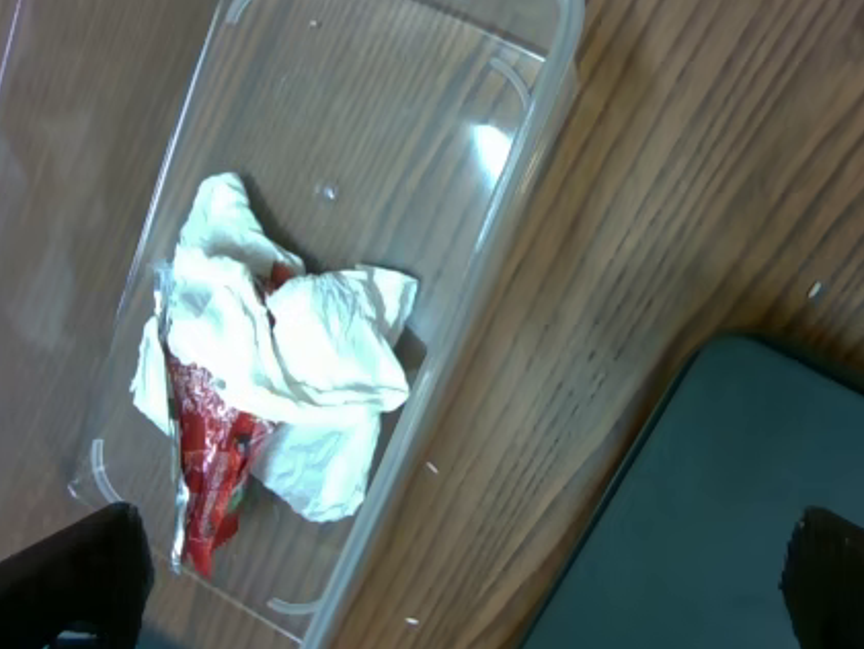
> How far must the arm move sideways so the gripper is aligned with the white napkin at (308,372) in cm? A rough figure will do.
left: 6
> How far must I push the gripper forward so the fingertips line up with the white napkin at (308,372) in cm? A rough figure will do. Just the number.
15
